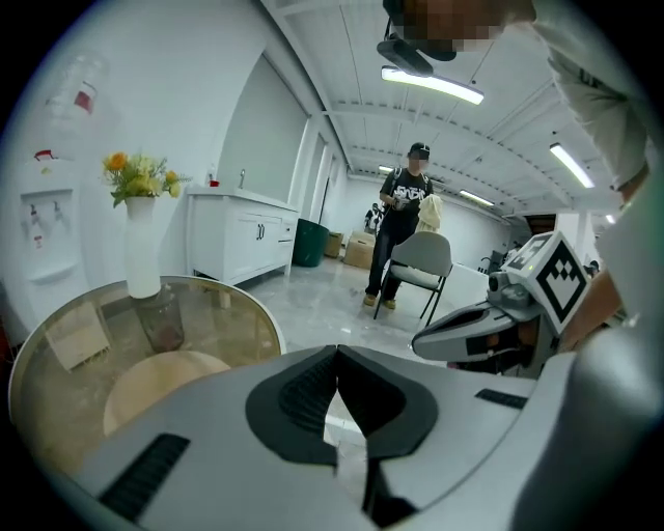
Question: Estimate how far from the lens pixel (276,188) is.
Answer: ~2.05 meters

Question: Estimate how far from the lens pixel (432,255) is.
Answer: ~0.99 meters

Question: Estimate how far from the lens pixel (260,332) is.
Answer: ~0.29 meters

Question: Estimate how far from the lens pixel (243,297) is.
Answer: ~0.39 meters

